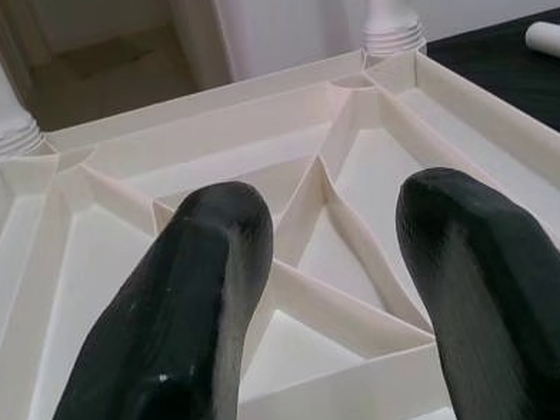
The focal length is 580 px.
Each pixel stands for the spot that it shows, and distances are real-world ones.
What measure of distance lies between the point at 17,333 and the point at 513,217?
23.1 cm

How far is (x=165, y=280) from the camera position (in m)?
0.07

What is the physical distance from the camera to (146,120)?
43.2 cm

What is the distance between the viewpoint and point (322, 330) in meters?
0.25

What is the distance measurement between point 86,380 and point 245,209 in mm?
35

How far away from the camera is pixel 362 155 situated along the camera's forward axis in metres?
0.38

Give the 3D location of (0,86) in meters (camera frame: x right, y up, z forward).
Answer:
(-0.197, 0.087, 0.403)

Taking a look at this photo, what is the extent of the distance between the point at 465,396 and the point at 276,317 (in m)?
0.19

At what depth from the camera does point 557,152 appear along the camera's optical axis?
0.29m

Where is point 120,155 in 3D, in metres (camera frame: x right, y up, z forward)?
(-0.113, 0.039, 0.409)

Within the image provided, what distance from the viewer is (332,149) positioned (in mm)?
352

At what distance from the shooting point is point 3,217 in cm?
38.4

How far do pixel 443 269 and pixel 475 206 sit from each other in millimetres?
12

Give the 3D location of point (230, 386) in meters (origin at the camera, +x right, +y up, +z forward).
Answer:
(-0.006, -0.021, 0.072)

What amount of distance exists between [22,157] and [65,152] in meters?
0.03

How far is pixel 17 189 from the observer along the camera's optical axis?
41.1 cm

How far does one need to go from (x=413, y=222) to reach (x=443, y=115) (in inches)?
13.10

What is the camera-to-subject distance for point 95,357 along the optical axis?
0.06 m
